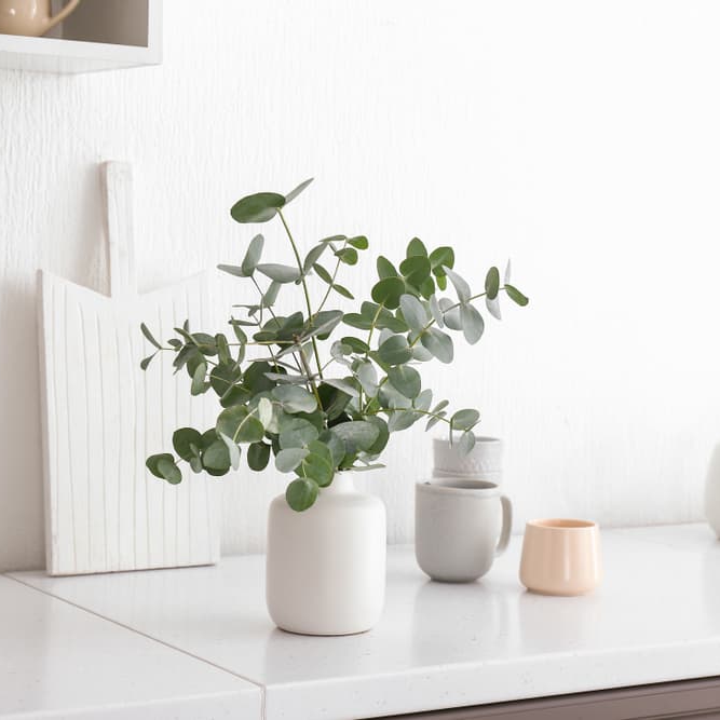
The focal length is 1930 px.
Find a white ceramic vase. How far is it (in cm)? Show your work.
Position in the image: (327, 561)
Opposite edges: (312, 633), (347, 473)
Apparent size = sqrt((347 - 312)^2 + (633 - 473)^2) = 164 px
Actual size ≈ 15.3 cm
Depth = focal length * actual size / apparent size = 1930 * 15.3 / 164 = 180.1 cm
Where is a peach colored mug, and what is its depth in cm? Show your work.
Position in the image: (560, 557)
Opposite edges: (521, 562), (599, 551)
Apparent size = sqrt((599 - 521)^2 + (562 - 551)^2) = 79 px
Actual size ≈ 8.1 cm
Depth = focal length * actual size / apparent size = 1930 * 8.1 / 79 = 197.9 cm
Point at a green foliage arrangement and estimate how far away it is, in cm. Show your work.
Position in the image: (309, 384)
Opposite edges: (147, 459), (506, 268)
Apparent size = sqrt((506 - 147)^2 + (459 - 268)^2) = 407 px
Actual size ≈ 38.2 cm
Depth = focal length * actual size / apparent size = 1930 * 38.2 / 407 = 181.1 cm
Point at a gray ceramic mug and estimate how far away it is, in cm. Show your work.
Position in the image: (460, 528)
Opposite edges: (448, 582), (472, 479)
Apparent size = sqrt((472 - 448)^2 + (582 - 479)^2) = 106 px
Actual size ≈ 11.1 cm
Depth = focal length * actual size / apparent size = 1930 * 11.1 / 106 = 202.1 cm
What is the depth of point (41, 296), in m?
2.05
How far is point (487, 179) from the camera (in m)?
2.36
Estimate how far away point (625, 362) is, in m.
2.48
